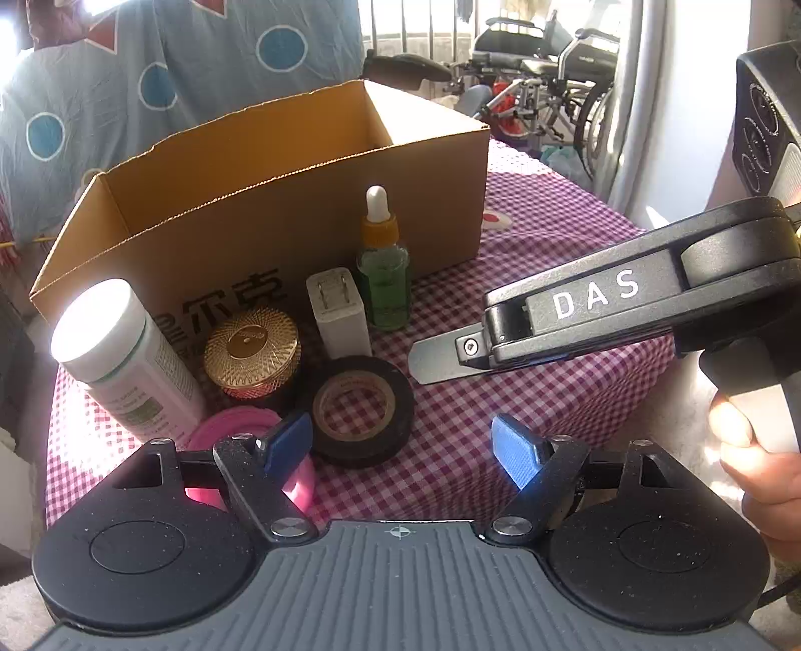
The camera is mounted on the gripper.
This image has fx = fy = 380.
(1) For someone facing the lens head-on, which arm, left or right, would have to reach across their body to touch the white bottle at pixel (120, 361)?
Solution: Left
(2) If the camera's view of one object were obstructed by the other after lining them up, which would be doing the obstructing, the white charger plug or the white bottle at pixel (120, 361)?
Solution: The white bottle
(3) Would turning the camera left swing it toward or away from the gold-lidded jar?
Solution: Toward
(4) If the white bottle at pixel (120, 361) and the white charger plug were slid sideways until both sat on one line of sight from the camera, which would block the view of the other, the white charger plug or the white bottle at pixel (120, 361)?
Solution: The white bottle
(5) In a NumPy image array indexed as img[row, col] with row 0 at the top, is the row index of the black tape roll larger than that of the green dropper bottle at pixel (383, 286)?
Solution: Yes
